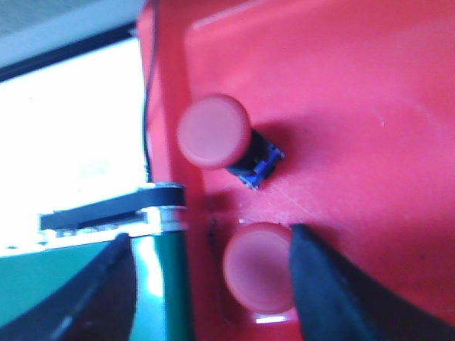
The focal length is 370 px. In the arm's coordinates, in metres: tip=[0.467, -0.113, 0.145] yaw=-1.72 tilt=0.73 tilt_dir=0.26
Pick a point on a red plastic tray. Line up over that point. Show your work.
Red plastic tray: pixel (338, 68)
Spot straight below the gripper: (258, 261)
Offset right in the image ≈ 0.043 m
Offset up in the image ≈ 0.122 m
Image right, in the arm's axes = (cos(yaw), sin(yaw)) = (cos(-1.72), sin(-1.72)) = (-0.149, -0.989)
Image up, in the arm's axes = (-sin(yaw), cos(yaw)) = (0.989, -0.149)
Move = offset right · image right + offset up · image up = 0.043 · (-0.149, -0.989) + 0.122 · (0.989, -0.149) = (0.114, -0.061) m
Target = tip + move = (0.467, -0.113) + (0.114, -0.061) = (0.581, -0.174) m
Distance to move = √(0.114² + (-0.061)²) = 0.129 m
Already lined up (within 0.02 m)? 0.129 ≥ 0.02, so no
